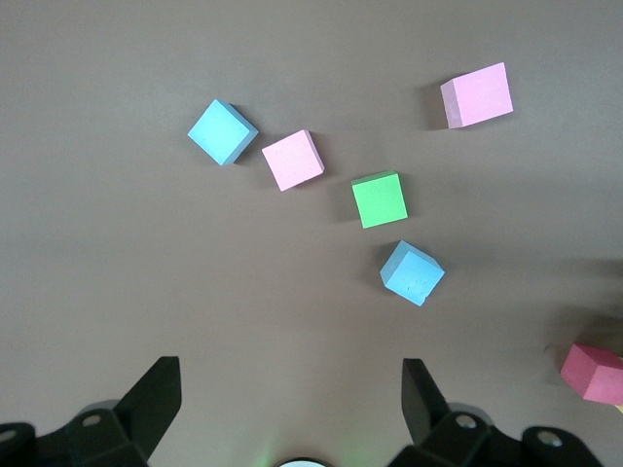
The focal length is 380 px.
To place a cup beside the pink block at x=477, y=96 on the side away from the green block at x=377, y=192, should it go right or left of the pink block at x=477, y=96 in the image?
right
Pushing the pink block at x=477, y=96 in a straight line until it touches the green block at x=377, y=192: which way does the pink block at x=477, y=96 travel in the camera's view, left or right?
left
